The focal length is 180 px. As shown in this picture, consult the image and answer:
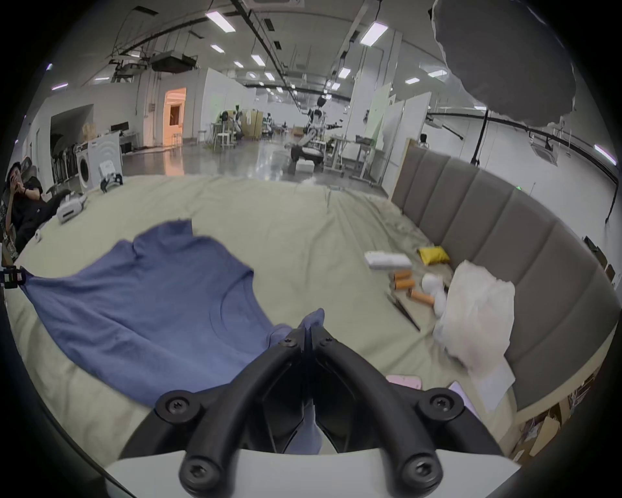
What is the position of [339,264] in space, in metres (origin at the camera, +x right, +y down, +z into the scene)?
(0.070, 0.037, 0.441)

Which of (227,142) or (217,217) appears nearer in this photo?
(217,217)

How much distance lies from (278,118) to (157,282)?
6884mm

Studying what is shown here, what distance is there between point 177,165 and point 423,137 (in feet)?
18.829

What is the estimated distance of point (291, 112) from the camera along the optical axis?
17.200ft

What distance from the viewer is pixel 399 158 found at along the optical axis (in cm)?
243.2

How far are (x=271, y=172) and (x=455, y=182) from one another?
289.5 centimetres

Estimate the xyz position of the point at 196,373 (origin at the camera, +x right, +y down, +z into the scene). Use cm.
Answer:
(-16.1, 17.4, 18.7)

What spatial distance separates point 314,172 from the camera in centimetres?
328.9

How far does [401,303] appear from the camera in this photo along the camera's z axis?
367 millimetres

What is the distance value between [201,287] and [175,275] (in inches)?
2.85

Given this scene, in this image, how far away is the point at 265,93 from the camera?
15.654 feet

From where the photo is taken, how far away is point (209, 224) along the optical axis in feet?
1.564

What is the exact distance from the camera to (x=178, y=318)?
0.800 ft

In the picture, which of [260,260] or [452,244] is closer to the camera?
[260,260]

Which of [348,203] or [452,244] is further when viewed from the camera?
[348,203]

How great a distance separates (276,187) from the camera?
815 millimetres

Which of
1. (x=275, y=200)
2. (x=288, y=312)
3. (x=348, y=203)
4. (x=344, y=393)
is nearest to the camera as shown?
(x=344, y=393)

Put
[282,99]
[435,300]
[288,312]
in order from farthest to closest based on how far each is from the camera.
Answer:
[282,99]
[435,300]
[288,312]

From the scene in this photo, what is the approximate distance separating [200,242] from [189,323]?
218 millimetres

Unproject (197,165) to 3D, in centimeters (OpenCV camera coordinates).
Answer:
(-223.6, -164.6, 292.9)

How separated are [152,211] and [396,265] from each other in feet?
2.653

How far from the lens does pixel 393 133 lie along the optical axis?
2.667 metres
